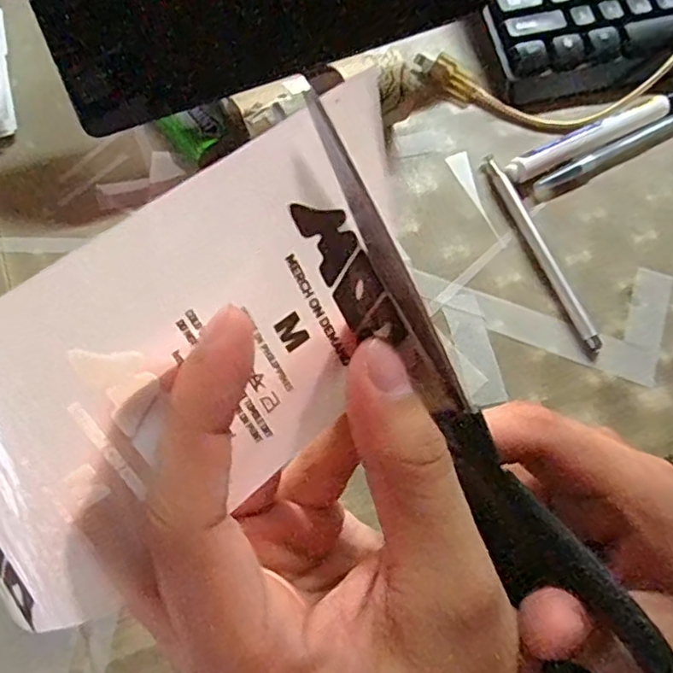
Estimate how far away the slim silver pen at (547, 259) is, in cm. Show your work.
Opposite edges: (486, 158), (598, 352)
True span parallel to the image plane ≈ 13.1 cm
Span in the image = √((598 - 486)² + (352 - 158)²) = 224 px
Focal length ≈ 590 px
Depth = focal length · true span / span in the image = 590 · 13.1 / 224 = 34.5 cm
